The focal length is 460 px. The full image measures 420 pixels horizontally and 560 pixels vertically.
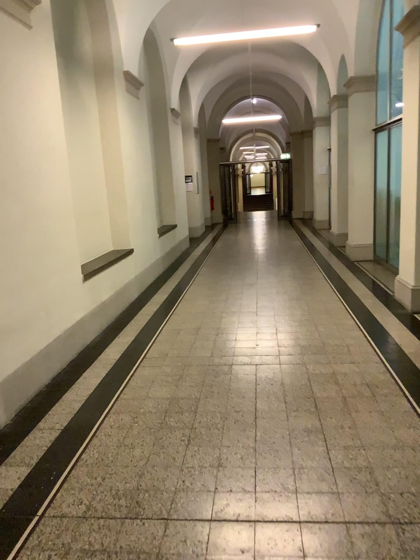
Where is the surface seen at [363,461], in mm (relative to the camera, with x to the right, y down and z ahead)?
(819, 998, 2469)

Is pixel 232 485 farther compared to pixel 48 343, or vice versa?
pixel 48 343

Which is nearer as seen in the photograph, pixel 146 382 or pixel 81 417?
pixel 81 417

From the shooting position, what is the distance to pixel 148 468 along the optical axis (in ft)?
8.30

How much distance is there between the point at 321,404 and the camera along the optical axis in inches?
122

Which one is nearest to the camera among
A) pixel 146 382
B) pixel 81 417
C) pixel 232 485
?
pixel 232 485

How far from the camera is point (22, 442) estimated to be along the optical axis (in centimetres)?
288

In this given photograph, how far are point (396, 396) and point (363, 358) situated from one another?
673 mm

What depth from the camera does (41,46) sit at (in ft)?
12.9

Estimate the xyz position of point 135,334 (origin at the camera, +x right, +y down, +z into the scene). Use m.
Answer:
(-0.76, 0.63, 4.79)

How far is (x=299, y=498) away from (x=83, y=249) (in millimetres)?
3338

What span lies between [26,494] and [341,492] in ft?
5.16

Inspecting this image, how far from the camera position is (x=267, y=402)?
3.19 metres

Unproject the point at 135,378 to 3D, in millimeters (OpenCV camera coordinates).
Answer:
(-588, 837, 3715)

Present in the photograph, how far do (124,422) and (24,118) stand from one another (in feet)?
7.79

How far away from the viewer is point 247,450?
8.65 feet

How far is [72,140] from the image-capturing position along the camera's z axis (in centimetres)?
466

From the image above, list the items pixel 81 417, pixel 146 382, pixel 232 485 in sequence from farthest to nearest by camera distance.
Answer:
pixel 146 382 → pixel 81 417 → pixel 232 485

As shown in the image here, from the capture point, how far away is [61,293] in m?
4.14

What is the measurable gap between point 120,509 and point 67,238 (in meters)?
2.72

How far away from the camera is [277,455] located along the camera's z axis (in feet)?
8.46

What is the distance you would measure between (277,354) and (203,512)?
2003 millimetres
